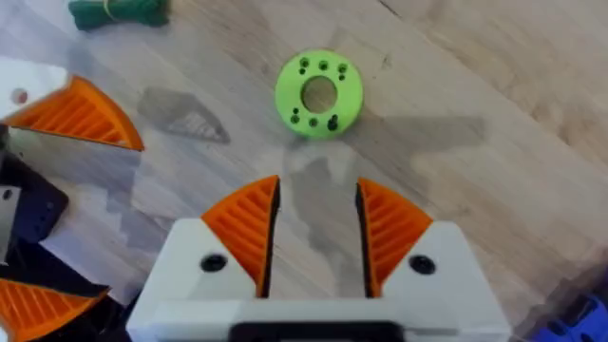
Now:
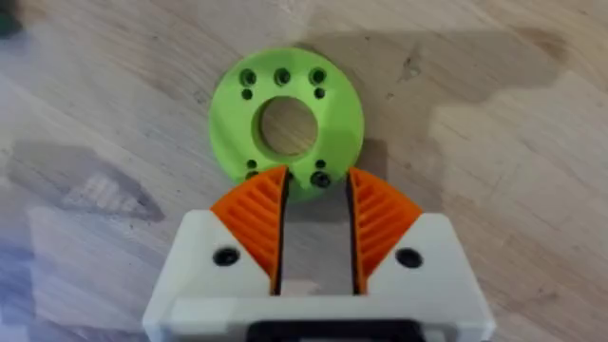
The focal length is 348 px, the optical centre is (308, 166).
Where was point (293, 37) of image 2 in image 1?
[323, 44]
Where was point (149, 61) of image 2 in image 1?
[238, 47]
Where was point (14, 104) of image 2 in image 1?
[152, 65]
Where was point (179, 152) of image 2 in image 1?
[246, 102]
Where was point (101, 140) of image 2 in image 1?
[200, 90]
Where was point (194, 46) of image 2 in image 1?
[265, 40]
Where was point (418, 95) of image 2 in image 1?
[390, 80]
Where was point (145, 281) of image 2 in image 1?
[211, 186]
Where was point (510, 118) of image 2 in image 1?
[441, 98]
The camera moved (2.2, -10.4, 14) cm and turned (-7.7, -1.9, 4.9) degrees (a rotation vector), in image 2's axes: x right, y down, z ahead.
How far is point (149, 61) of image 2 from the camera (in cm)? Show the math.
In image 1: (238, 47)
Lens distortion: small
Corrected for the turn = (238, 47) rotated by (7.7, 1.9, -4.9) degrees = (234, -1)
Parallax in x = 234 - 149 = 85 px
Pixels from centre = 234 - 308 = -74 px
Depth = (focal length * move right - pixels from centre * move ahead) / parallax = (348 * 2.2 - (-74) * 14) / 85 = (765.6 - (-1036)) / 85 = 1801.6 / 85 = 21.2 cm
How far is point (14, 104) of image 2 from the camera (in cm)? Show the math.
In image 1: (152, 65)
Lens distortion: small
Corrected for the turn = (152, 65) rotated by (7.7, 1.9, -4.9) degrees = (148, 28)
Parallax in x = 148 - 14 = 134 px
Pixels from centre = 148 - 308 = -160 px
Depth = (focal length * move right - pixels from centre * move ahead) / parallax = (348 * 2.2 - (-160) * 14) / 134 = (765.6 - (-2240)) / 134 = 3005.6 / 134 = 22.4 cm
